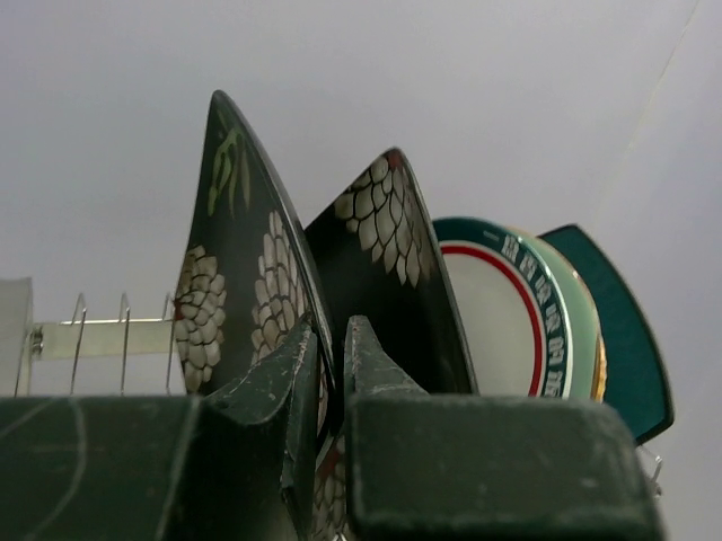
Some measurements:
<question>What is the true 3D distance from the spot at pixel (104, 102) to the spot at pixel (59, 78)?</question>
<answer>Approximately 1.2 inches.</answer>
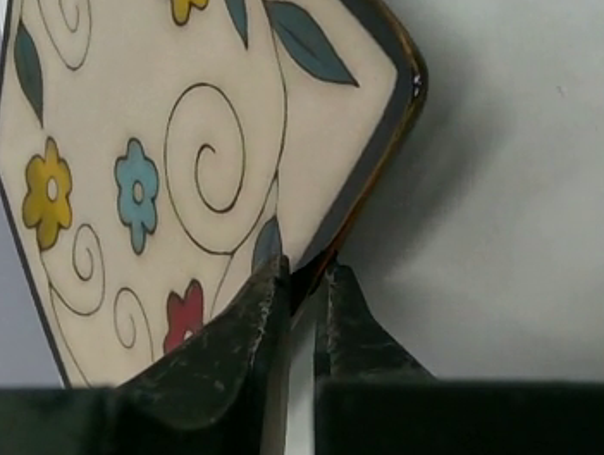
<question>What is the true 3D distance from the spot at pixel (35, 300) to the spot at pixel (49, 11)?</question>
<answer>Approximately 5.0 inches.</answer>
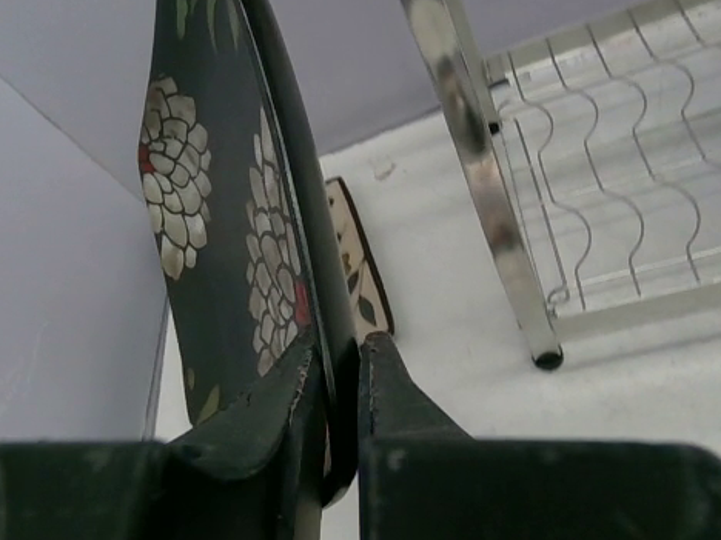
<question>What is the true 3D distance from the spot at pixel (418, 120) to the spot at pixel (589, 285)?</question>
<answer>Approximately 11.1 inches.</answer>
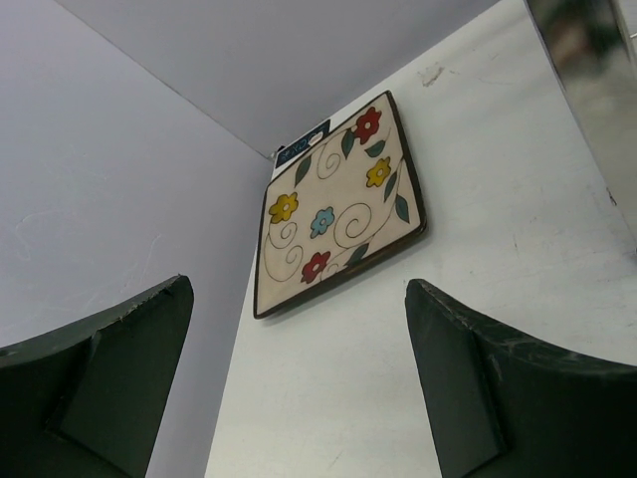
<question>What is the true 3D distance from the spot at pixel (420, 136) to the spot at pixel (35, 229)?</question>
<answer>Approximately 15.5 inches.</answer>
